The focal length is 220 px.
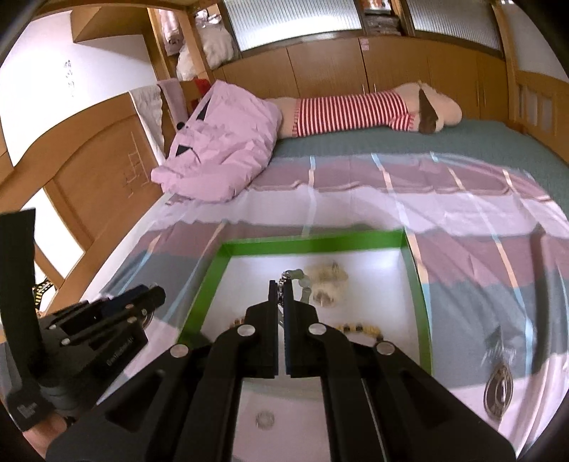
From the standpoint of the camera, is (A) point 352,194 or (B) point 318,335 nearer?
(B) point 318,335

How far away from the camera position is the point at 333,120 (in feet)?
2.803

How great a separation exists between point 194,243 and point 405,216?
0.460 metres

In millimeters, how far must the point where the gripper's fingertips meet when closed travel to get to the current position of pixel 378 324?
191

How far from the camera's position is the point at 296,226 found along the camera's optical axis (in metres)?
0.446

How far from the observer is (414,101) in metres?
0.685

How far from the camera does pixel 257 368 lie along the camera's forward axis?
0.215 feet

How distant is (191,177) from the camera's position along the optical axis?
58.4 cm

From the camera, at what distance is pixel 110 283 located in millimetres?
436

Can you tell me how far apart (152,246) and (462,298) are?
666 millimetres

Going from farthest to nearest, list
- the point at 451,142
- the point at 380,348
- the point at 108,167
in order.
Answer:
the point at 451,142
the point at 108,167
the point at 380,348

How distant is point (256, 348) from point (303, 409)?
0.199 meters

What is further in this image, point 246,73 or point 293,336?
point 246,73

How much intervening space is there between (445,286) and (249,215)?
43.6cm

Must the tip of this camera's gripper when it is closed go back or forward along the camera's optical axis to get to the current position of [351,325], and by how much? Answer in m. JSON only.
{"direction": "forward", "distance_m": 0.128}

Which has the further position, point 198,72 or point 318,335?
point 198,72

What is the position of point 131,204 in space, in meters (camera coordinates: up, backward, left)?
(0.091, -0.605, 0.501)

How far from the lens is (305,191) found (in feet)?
1.738

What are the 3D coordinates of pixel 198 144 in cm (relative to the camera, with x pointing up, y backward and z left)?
(27.9, -62.9, 26.5)

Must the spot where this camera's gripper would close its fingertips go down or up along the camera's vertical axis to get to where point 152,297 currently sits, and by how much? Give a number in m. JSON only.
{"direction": "down", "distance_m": 0.021}

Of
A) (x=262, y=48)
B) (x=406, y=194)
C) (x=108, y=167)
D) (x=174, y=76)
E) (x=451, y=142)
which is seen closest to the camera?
(x=406, y=194)

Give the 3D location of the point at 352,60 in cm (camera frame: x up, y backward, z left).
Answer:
(88.4, -82.9, -36.6)

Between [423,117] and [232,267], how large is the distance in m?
0.913

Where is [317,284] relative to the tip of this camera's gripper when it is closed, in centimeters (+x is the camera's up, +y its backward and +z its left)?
(-3.3, -14.8, -4.6)

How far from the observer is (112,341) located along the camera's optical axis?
0.256 ft

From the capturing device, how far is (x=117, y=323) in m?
0.100

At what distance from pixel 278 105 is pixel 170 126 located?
0.483m
